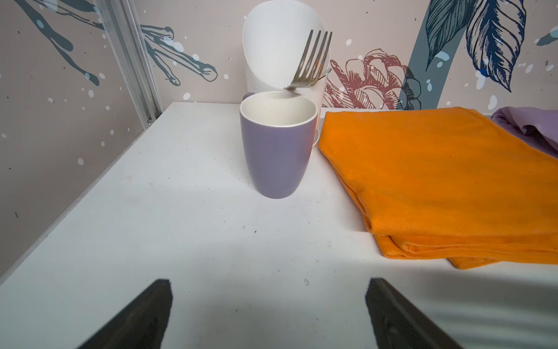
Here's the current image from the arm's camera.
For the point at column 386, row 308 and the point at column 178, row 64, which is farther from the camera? The point at column 178, row 64
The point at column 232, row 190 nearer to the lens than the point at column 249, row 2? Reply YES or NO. YES
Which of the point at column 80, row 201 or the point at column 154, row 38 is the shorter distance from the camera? The point at column 80, row 201
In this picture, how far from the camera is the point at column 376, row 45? 40.8 centimeters
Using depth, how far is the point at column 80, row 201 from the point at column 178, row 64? 30.0 centimeters
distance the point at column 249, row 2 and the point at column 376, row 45 25.2 centimeters
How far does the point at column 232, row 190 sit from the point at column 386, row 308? 21.7 centimeters
